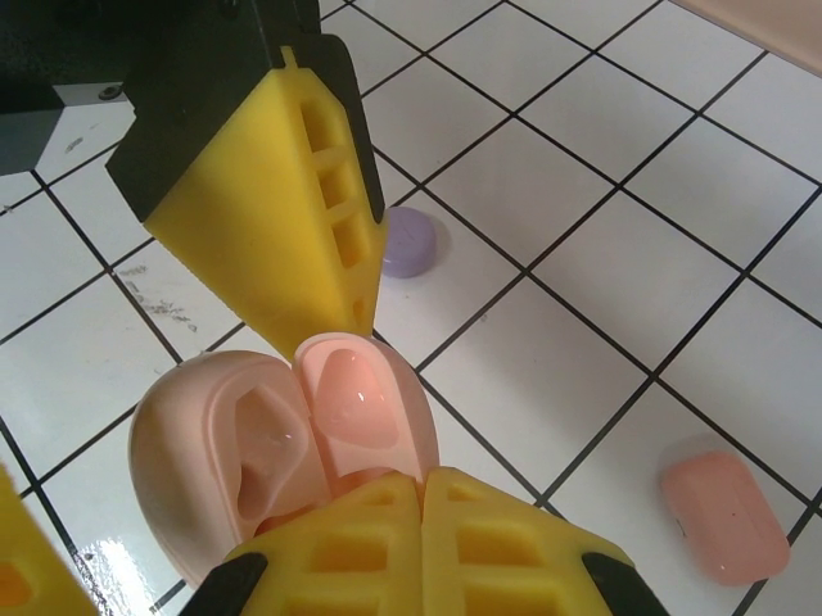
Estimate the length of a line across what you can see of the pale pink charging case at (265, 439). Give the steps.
Actual size ≈ 5.1 cm
Endpoints: (138, 498), (413, 371)
Apparent size = √((413 - 138)² + (498 - 371)²) = 303 px
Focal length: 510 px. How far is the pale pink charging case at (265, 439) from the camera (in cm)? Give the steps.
Depth = focal length × actual size / apparent size = 510 × 5.1 / 303 = 8.6 cm
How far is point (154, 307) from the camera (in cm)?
33.1
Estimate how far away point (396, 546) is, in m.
0.066
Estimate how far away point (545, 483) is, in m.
0.274
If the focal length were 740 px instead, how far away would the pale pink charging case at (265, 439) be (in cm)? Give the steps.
Depth = focal length × actual size / apparent size = 740 × 5.1 / 303 = 12.5 cm
